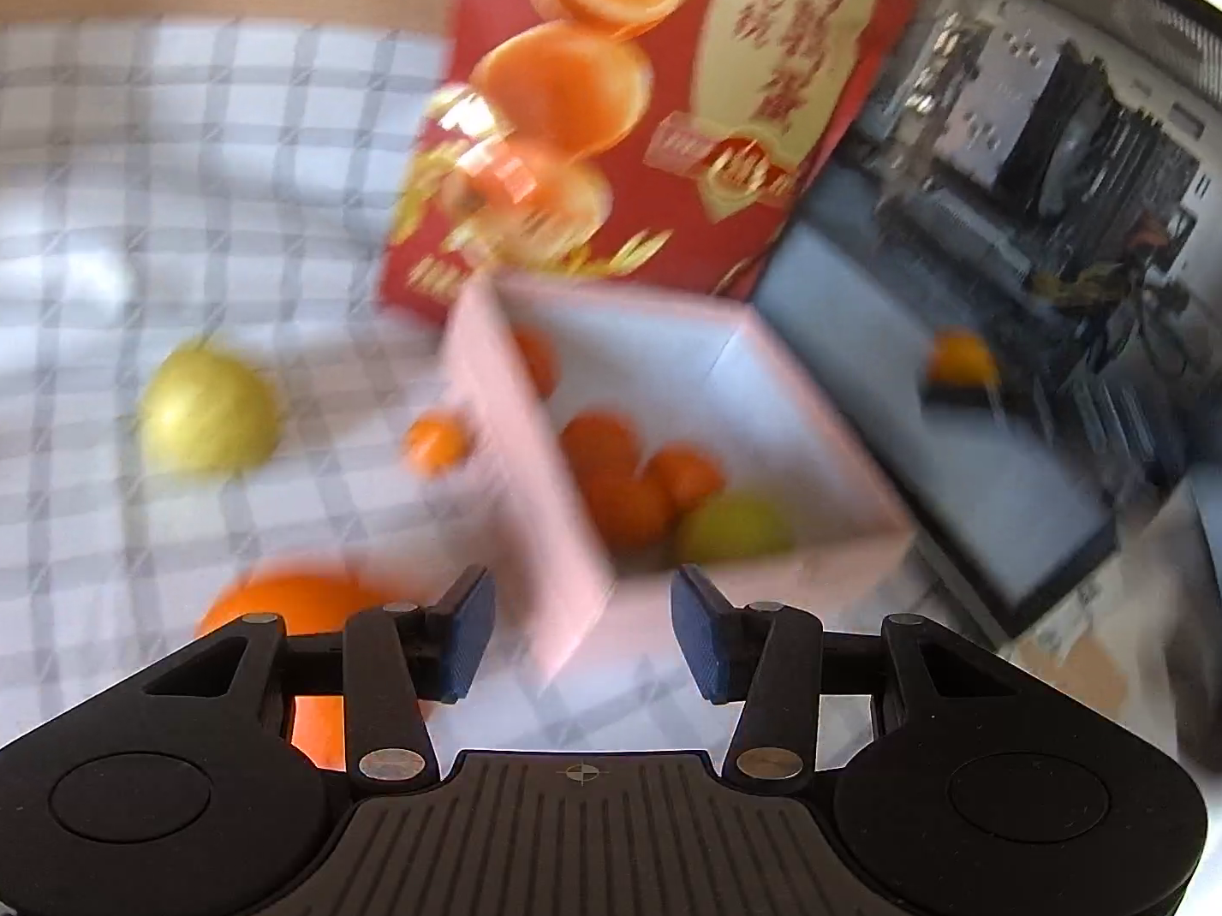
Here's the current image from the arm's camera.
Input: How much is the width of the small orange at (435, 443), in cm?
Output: 3.5 cm
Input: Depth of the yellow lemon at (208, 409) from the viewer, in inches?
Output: 8.6 in
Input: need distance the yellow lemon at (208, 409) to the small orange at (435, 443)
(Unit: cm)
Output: 10.9 cm
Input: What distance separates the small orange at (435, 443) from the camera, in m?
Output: 0.295 m
